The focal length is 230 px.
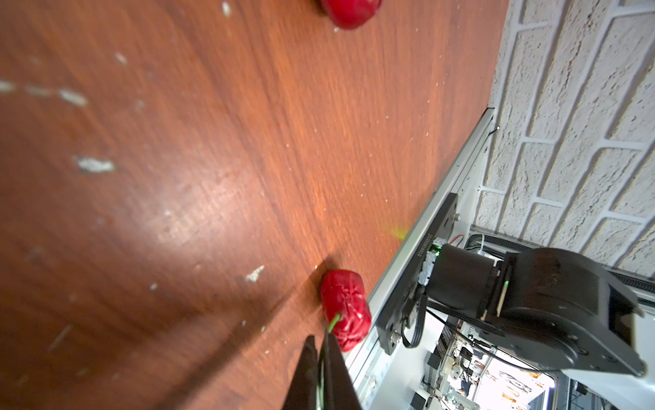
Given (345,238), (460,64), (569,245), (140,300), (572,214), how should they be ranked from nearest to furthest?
(140,300) < (345,238) < (460,64) < (572,214) < (569,245)

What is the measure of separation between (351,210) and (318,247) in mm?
31

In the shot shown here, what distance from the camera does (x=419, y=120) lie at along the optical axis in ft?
0.598

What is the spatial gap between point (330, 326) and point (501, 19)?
40.2 cm

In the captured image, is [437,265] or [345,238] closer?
[345,238]

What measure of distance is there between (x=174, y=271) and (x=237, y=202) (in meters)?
0.025

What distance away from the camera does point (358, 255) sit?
15.5cm

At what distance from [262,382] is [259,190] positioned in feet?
0.283

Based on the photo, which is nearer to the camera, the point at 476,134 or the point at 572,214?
the point at 476,134

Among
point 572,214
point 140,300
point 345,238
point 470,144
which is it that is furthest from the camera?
point 572,214

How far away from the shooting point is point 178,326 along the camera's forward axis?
0.069 meters

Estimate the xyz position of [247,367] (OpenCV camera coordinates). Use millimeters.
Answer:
(-34, 65, 96)

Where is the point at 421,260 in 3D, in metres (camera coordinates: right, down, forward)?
(0.098, 0.055, 0.243)

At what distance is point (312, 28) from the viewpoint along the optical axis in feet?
0.273

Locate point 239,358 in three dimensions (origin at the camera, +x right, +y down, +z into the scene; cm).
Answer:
(-3.5, 5.8, 9.1)

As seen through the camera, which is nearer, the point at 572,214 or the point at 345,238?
the point at 345,238

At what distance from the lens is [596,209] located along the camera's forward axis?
1.411 ft

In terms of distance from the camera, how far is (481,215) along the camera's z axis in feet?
1.875

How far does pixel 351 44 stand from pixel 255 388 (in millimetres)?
149

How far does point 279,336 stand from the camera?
0.107 m

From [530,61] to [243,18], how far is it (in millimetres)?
486

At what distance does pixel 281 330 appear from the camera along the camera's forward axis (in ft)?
0.352

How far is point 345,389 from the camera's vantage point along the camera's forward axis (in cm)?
6.4
